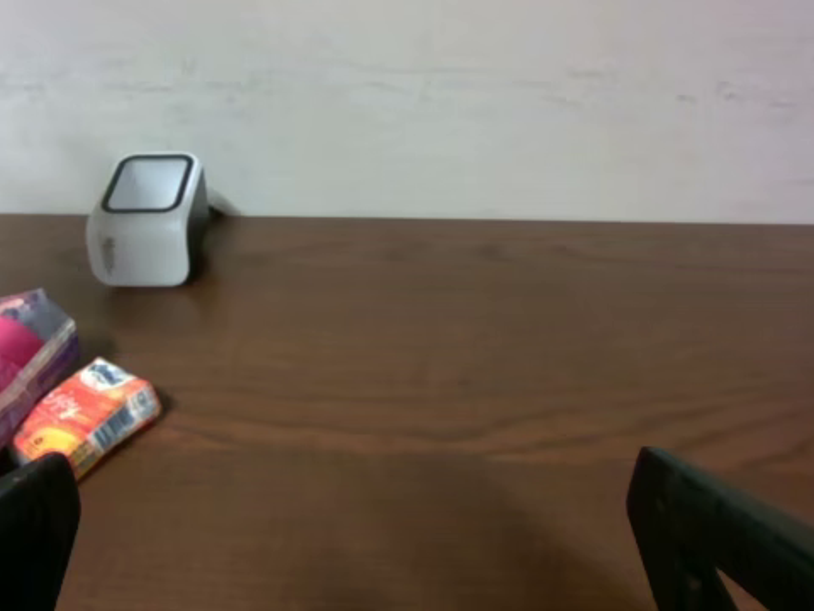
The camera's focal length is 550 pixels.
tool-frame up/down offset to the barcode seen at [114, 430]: 12.7 cm down
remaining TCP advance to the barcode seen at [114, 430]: 18.4 cm
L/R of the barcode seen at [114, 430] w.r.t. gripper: left
